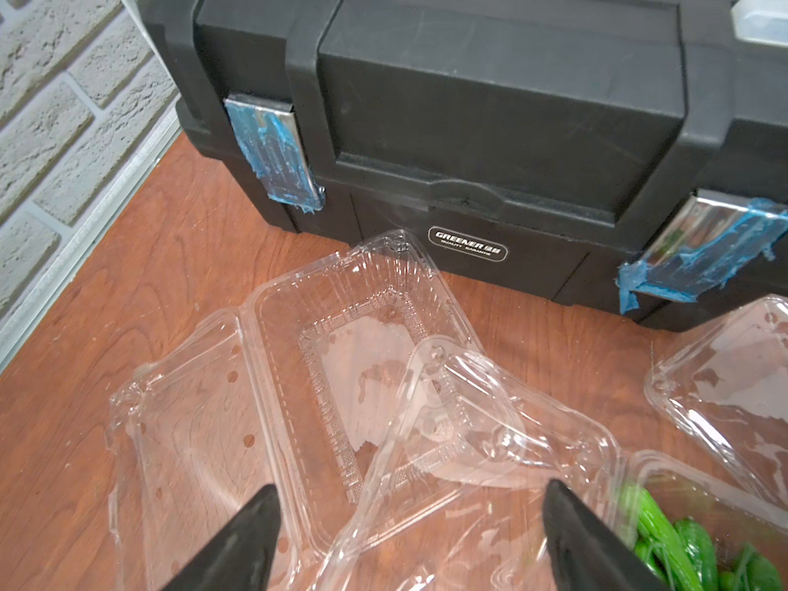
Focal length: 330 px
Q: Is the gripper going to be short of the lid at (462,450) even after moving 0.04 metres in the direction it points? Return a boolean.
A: True
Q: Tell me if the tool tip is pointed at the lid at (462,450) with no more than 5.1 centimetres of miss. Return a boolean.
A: False
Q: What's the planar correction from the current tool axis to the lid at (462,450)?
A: Right 0.031 metres and down 0.108 metres
